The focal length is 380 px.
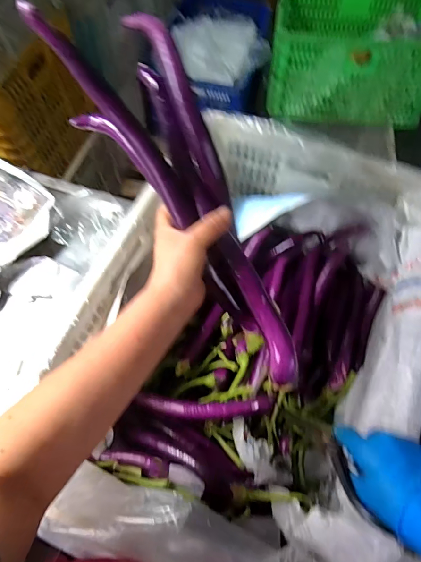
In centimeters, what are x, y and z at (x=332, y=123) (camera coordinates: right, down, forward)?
(49.2, -63.7, 151.2)

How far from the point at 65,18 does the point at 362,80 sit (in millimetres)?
1006

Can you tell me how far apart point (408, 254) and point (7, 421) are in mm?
525

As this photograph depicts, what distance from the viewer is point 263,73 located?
60.74 inches

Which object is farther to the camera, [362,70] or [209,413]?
[362,70]

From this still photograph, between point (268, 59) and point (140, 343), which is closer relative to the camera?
point (140, 343)

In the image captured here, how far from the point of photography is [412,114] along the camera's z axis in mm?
1408

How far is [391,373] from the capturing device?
45.6 centimetres

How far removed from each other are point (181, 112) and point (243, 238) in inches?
13.63

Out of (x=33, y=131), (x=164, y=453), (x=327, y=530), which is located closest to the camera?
(x=327, y=530)

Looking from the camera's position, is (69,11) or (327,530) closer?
(327,530)

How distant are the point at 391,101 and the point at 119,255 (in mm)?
1322

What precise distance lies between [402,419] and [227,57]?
1.426m

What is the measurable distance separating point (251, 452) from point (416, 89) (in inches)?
54.28

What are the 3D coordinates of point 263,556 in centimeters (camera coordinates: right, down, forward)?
(4.7, 24.4, 33.3)

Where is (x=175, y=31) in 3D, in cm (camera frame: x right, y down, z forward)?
(-14.0, -100.5, 151.4)

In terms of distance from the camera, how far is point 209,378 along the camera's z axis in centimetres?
62.8

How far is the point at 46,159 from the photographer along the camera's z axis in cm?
109.2

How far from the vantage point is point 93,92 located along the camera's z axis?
0.330 metres

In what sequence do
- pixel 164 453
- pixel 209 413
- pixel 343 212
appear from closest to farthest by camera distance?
pixel 164 453, pixel 209 413, pixel 343 212

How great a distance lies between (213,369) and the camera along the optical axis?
64.5 centimetres

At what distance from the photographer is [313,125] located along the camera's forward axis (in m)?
1.539

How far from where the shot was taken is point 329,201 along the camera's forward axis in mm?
679
